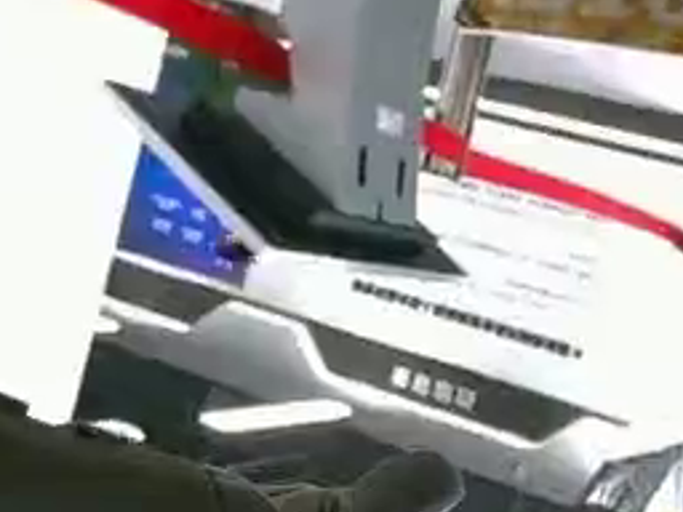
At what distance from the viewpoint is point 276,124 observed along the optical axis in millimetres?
1447

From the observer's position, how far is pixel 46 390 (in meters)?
3.790

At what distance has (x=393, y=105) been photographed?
1.460 m

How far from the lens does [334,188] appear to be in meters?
1.405
